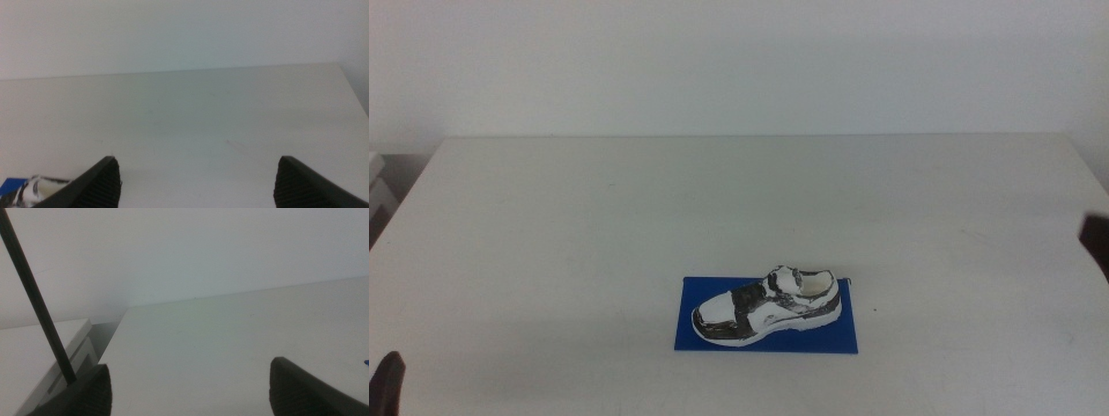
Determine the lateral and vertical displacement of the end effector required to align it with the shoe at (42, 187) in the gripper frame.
213 mm left; 175 mm down

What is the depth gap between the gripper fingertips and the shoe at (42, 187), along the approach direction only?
212 mm

